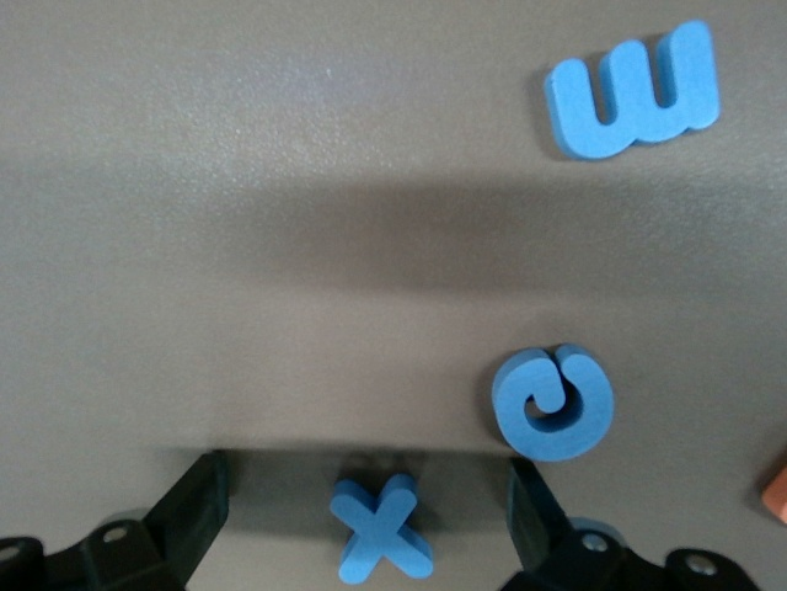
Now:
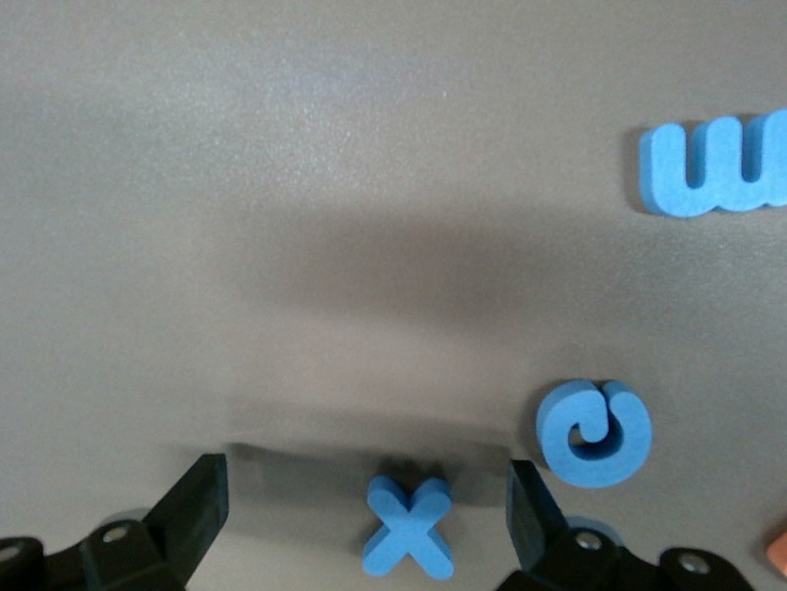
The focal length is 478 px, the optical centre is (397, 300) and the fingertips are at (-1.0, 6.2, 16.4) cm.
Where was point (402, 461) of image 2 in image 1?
[364, 459]
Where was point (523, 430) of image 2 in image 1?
[481, 410]
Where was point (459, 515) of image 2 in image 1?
[431, 508]
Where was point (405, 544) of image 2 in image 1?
[377, 548]
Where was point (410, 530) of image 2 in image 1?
[380, 533]
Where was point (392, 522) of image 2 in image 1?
[360, 527]
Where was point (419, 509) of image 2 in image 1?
[385, 509]
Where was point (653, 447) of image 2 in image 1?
[619, 408]
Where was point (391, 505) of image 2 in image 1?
[355, 509]
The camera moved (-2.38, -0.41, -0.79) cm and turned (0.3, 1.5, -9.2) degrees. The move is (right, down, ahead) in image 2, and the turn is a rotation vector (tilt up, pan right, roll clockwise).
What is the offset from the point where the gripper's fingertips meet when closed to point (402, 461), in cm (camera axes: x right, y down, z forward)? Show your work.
Same point in image 1: (364, 459)
Lens distortion: small
Corrected for the turn = (364, 459) rotated by (-0.3, -1.5, 9.2) degrees = (326, 454)
Disparity in x = 326 - 402 = -76 px
Pixels from centre = 326 - 397 = -71 px
Depth = (focal length · move right - pixels from centre · move ahead) / disparity = (478 · (-2.38) - (-71) · (-0.79)) / (-76) = (-1137.64 - 56.09) / (-76) = -1193.73 / (-76) = 15.7 cm
Right of the camera = (x - centre x) · depth / focal length = (402 - 397) · 15.7 / 478 = 0.2 cm
Down from the camera = (y - centre y) · depth / focal length = (461 - 300) · 15.7 / 478 = 5.3 cm
Offset = (right, down, depth) - fingertips = (0.2, 5.3, 15.7) - (-1.0, 6.2, 16.4) = (1.2, -0.9, -0.7) cm
Would the fingertips close on that exact spot? yes
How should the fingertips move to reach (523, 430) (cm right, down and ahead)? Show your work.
Same point in image 1: (481, 410)
Lens distortion: small
Corrected for the turn = (481, 410) rotated by (-0.3, -1.5, 9.2) degrees = (450, 423)
Disparity in x = 450 - 523 = -73 px
Pixels from centre = 450 - 397 = 53 px
Depth = (focal length · move right - pixels from centre · move ahead) / disparity = (478 · (-2.38) - 53 · (-0.79)) / (-73) = (-1137.64 - (-41.87)) / (-73) = -1095.77 / (-73) = 15.0 cm
Right of the camera = (x - centre x) · depth / focal length = (523 - 397) · 15.0 / 478 = 4.0 cm
Down from the camera = (y - centre y) · depth / focal length = (430 - 300) · 15.0 / 478 = 4.1 cm
Offset = (right, down, depth) - fingertips = (4.0, 4.1, 15.0) - (-1.0, 6.2, 16.4) = (5.0, -2.1, -1.4) cm
Would the fingertips close on that exact spot? no
